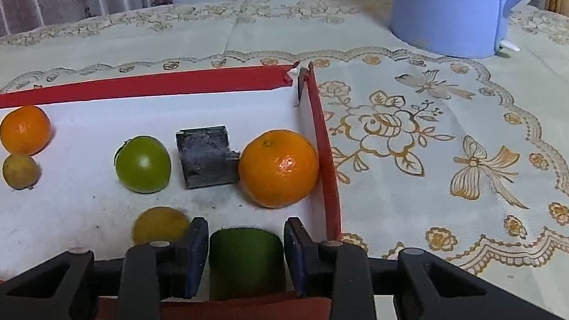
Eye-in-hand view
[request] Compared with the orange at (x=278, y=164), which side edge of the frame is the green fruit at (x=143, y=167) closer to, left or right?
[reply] left
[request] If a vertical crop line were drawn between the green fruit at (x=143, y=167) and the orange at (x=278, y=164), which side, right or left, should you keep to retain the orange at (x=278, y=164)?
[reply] right
